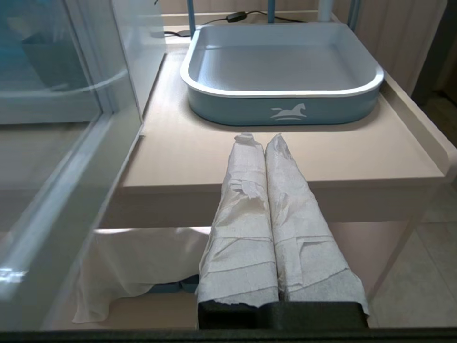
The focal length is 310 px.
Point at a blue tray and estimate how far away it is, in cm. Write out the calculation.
Location: (283, 102)
Edge pixels: (181, 77), (383, 70)
Span in the image = √((383 - 181)² + (77 - 70)²) = 202 px
True span ≈ 33.9 cm
Depth = focal length × true span / span in the image = 310 × 33.9 / 202 = 52.0 cm
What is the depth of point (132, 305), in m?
0.794
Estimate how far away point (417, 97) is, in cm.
211.3
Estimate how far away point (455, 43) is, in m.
2.050
